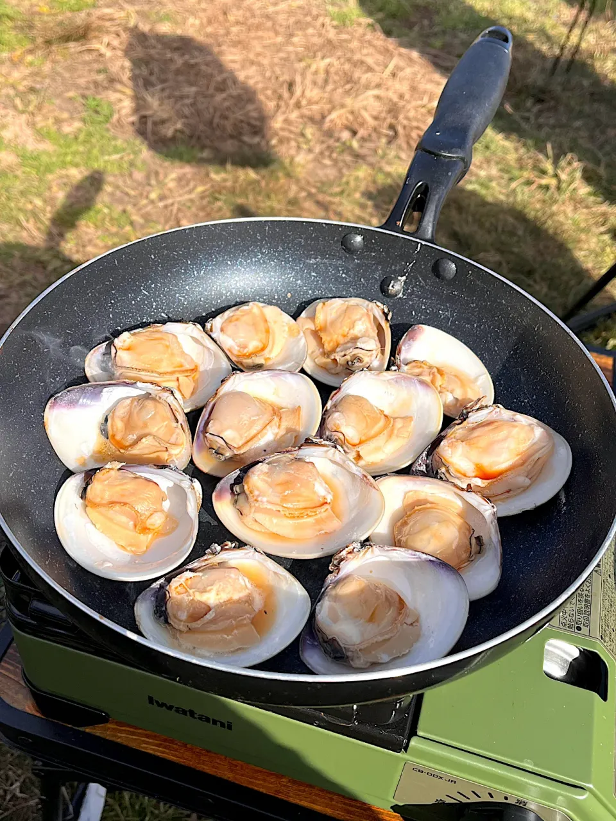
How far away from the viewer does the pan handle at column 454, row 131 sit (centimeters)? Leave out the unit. 48.7
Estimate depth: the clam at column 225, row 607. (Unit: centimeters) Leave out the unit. 37.0
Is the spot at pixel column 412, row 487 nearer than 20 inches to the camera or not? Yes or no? yes
